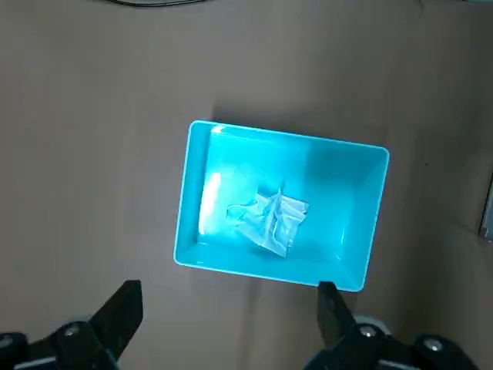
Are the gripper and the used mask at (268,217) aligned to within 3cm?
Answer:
no
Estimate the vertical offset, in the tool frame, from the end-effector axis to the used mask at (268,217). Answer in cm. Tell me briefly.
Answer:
It's 4.8cm down in the gripper's frame.
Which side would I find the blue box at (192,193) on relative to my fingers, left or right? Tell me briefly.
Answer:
Hmm, left.
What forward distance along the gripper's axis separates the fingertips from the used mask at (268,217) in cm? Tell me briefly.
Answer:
Looks like 37.6cm.
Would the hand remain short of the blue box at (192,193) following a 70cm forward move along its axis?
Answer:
no
